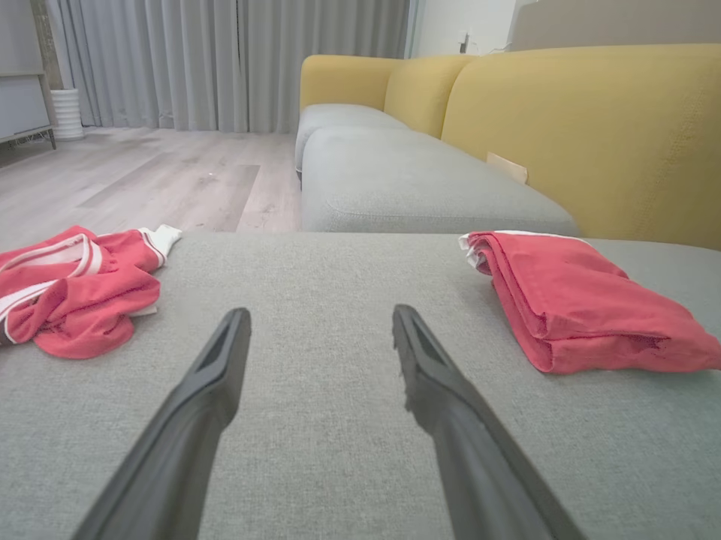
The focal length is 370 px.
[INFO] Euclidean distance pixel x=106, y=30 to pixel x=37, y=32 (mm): 725
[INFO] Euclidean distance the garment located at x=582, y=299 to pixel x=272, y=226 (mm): 1343
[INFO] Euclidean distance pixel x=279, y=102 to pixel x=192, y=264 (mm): 3660
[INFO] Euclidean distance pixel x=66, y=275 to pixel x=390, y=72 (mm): 2876
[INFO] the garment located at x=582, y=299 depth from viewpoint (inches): 11.8
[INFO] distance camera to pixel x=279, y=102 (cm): 359.6
